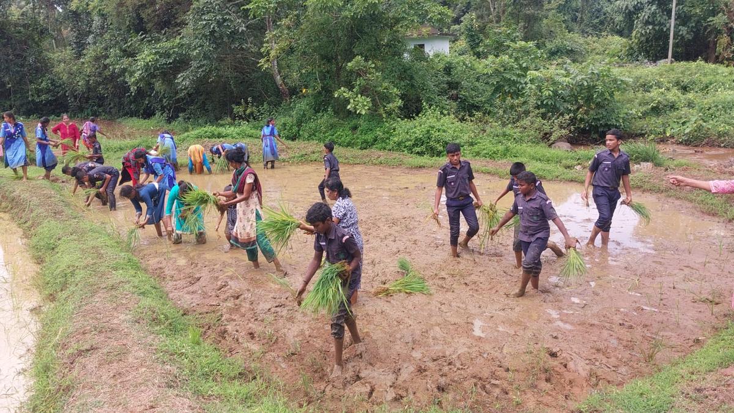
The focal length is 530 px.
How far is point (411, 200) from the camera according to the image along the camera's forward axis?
10211 millimetres

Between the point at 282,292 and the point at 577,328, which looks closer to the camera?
the point at 577,328

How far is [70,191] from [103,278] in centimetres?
594

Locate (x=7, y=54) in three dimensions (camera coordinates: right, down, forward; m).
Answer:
(-17.00, -7.21, 25.02)

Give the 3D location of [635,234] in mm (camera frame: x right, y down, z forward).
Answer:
(4031, 413, 7930)

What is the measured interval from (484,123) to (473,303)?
11.3 metres

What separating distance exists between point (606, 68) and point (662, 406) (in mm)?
13910

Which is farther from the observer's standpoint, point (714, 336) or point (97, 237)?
point (97, 237)

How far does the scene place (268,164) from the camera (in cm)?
1425

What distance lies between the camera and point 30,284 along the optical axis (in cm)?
649

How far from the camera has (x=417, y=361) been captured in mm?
4562

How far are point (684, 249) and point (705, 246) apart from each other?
0.40 meters

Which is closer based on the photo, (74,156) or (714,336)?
(714,336)

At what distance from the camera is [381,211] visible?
9.45 metres

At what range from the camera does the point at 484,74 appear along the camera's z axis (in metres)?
17.8

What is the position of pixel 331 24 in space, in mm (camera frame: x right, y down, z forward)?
(-1089, -5547, 16094)

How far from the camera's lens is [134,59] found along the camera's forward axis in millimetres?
22406

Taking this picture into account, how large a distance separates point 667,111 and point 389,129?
29.6 feet

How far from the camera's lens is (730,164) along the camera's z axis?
11.6 metres

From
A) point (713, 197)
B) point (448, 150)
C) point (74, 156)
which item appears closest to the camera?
point (448, 150)

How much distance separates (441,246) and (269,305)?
2.81 metres

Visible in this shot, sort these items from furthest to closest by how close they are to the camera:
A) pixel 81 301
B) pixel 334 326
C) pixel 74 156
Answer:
pixel 74 156, pixel 81 301, pixel 334 326

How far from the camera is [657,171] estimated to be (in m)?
11.2
